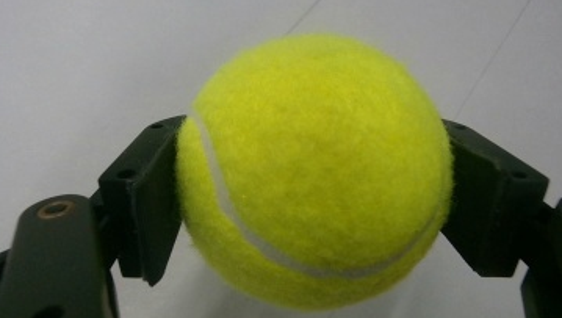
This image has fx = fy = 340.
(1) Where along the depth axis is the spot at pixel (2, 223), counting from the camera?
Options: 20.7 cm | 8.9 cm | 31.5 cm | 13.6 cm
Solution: 13.6 cm
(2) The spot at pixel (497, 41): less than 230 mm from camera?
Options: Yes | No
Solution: Yes
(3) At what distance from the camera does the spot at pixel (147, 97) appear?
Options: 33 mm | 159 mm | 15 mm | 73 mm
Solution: 159 mm
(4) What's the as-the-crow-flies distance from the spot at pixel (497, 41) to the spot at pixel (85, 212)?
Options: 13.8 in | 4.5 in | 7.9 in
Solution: 7.9 in
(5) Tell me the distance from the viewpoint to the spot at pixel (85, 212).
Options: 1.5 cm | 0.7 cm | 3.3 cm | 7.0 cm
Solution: 7.0 cm
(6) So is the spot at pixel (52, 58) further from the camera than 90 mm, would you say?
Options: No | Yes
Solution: Yes
